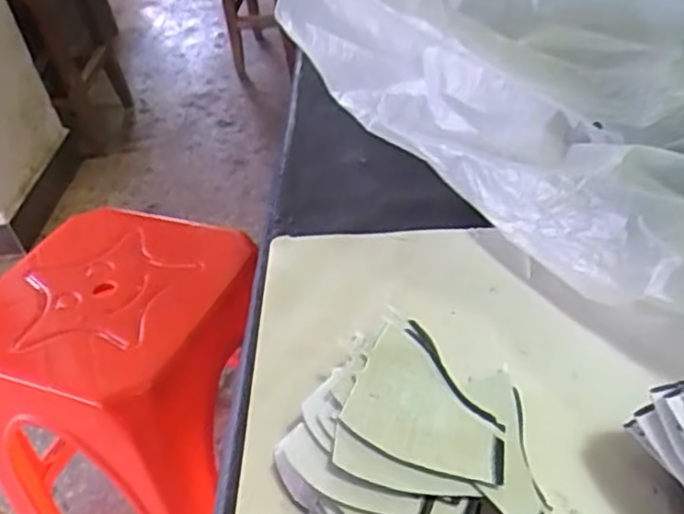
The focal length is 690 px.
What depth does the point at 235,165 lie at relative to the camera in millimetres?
1969

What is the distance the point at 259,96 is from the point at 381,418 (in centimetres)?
211.3

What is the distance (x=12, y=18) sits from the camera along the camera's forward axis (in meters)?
1.872

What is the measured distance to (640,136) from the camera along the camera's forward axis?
38.4cm

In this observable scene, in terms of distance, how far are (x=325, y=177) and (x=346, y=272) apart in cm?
11.5

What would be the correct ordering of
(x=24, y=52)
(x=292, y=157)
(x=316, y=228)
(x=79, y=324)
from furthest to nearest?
1. (x=24, y=52)
2. (x=79, y=324)
3. (x=292, y=157)
4. (x=316, y=228)

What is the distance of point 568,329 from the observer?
38.3 centimetres

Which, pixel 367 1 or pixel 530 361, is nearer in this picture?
pixel 530 361

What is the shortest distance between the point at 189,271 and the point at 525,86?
52.9 centimetres

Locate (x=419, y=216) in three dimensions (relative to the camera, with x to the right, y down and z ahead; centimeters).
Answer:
(5.4, -2.7, 47.4)

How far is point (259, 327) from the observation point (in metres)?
0.406

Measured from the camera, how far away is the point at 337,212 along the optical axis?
48.4 centimetres

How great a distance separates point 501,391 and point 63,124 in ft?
6.584

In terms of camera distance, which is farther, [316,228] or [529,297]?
[316,228]

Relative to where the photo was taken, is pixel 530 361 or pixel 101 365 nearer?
pixel 530 361

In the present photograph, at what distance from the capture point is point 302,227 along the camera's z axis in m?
0.478

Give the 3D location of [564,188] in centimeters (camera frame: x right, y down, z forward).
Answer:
(12.4, -3.8, 38.1)

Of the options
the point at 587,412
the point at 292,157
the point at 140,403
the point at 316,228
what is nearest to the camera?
the point at 587,412

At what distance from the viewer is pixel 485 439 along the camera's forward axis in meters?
0.292

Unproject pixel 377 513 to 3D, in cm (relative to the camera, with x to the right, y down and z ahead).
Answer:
(1.5, 10.5, 27.8)

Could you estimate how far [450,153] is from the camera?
0.466 metres

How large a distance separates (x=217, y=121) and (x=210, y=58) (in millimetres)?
552

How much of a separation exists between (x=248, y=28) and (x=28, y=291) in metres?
1.828
